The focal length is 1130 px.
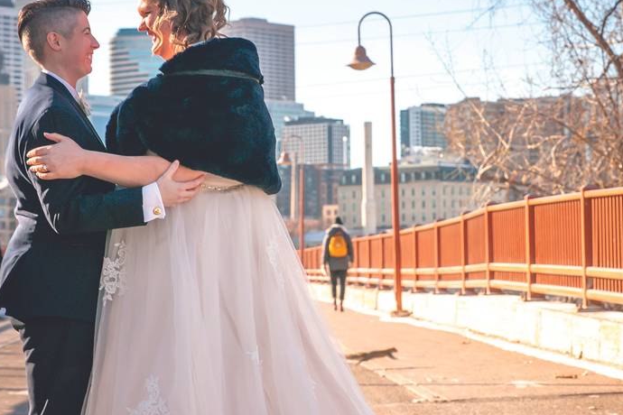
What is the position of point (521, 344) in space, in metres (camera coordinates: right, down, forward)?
(2.43, 1.59, 13.11)

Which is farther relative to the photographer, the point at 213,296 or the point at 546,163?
the point at 546,163

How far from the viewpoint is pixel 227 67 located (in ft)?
12.1

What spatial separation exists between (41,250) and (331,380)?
1.03m

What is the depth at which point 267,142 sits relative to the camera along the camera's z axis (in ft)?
12.3

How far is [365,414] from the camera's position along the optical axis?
3.79 m

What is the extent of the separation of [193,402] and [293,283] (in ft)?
1.92

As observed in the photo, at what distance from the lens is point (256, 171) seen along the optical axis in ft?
12.2

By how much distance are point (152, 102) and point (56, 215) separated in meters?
0.47

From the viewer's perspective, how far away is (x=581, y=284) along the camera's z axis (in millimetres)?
12270

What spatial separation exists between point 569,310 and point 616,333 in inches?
67.2

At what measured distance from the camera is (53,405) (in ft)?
11.7

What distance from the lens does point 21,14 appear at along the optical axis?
154 inches

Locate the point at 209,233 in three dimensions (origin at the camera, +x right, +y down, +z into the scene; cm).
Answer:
(-33, 8, 373)

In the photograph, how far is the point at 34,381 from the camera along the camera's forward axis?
356cm

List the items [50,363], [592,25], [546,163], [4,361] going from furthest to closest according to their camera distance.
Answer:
[546,163] → [592,25] → [4,361] → [50,363]

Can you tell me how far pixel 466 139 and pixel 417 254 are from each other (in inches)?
213

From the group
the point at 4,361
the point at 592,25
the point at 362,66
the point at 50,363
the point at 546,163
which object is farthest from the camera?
the point at 362,66

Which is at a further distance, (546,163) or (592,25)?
(546,163)

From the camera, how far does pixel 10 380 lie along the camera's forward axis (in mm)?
10928

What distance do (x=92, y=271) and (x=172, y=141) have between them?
1.61 ft

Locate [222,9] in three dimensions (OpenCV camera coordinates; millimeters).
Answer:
(-300, -669, 3830)

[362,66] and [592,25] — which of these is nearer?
[592,25]
